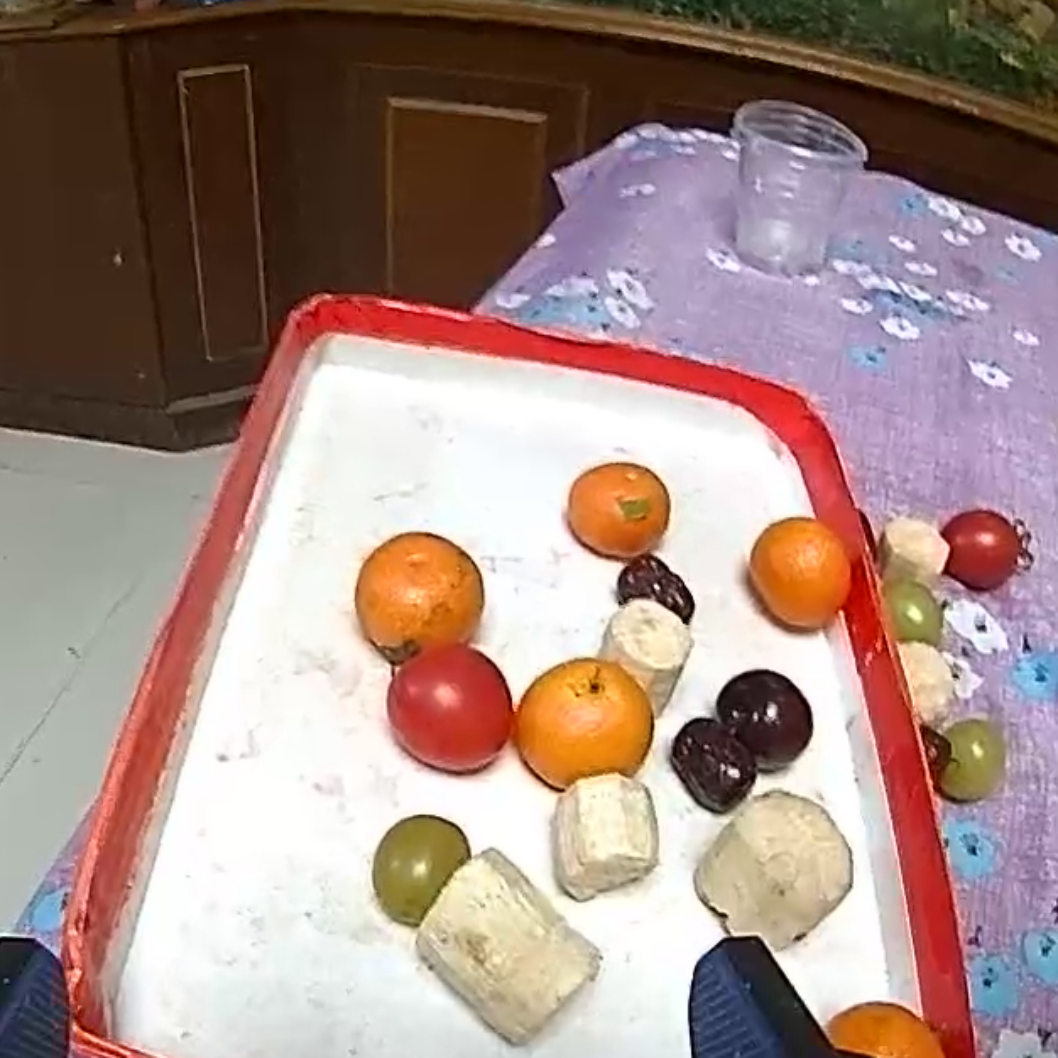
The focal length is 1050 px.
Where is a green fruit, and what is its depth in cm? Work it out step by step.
Location: (425, 850)
Edges: (382, 904), (446, 820)
Apparent span = √((446 − 382)² + (904 − 820)²) = 106 px
Real span ≈ 2.5 cm
Distance = focal length × real span ÷ apparent span = 1050 × 2.5 ÷ 106 = 24.8 cm
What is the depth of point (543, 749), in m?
0.264
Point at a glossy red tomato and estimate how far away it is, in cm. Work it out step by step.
Location: (452, 705)
Edges: (387, 708), (514, 708)
Apparent span = 514 − 387 = 127 px
Real span ≈ 3.3 cm
Distance = focal length × real span ÷ apparent span = 1050 × 3.3 ÷ 127 = 27.3 cm
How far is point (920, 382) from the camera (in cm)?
45.3
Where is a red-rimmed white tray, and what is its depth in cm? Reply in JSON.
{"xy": [237, 972], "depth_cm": 23.5}
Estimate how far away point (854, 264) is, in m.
0.550
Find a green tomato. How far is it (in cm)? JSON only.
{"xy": [913, 605], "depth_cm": 31.2}
